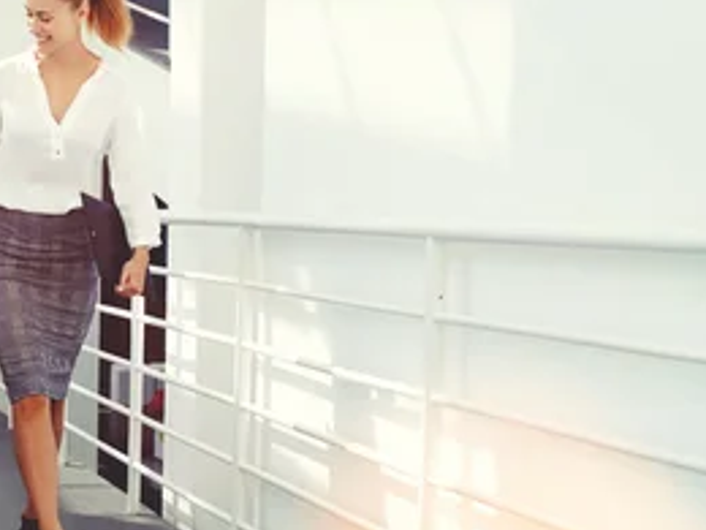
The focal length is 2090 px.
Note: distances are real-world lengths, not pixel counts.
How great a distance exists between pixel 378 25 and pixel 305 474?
2.95 ft

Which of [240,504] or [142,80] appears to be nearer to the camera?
[240,504]

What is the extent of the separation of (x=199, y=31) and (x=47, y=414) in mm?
1227

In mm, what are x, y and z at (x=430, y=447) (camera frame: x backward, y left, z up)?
(-3177, -116, -274)

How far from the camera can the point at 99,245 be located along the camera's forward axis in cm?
367

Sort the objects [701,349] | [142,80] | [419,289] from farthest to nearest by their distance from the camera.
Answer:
[142,80], [419,289], [701,349]

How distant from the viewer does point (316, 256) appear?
390 cm

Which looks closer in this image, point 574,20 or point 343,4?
point 574,20

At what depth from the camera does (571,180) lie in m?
2.89

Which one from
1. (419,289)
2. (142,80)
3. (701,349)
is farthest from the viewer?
(142,80)

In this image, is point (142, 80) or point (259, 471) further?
point (142, 80)

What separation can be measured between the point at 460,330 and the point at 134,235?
73 centimetres

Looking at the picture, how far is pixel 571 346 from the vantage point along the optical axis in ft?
9.48

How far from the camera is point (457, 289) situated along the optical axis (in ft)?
10.7

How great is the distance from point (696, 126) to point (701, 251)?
19 centimetres

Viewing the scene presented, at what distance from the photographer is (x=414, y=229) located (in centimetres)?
316

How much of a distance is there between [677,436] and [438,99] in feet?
3.02

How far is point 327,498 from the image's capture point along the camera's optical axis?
3.81 metres

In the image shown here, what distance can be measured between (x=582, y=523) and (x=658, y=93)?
1.97 ft

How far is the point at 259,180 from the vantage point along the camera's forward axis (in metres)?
4.61

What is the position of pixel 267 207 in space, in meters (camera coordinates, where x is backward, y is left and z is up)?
(-4.25, 0.17, 0.12)

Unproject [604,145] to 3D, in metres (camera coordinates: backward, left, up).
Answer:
(-2.80, -0.33, 0.16)

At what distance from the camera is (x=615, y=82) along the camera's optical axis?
9.06 ft
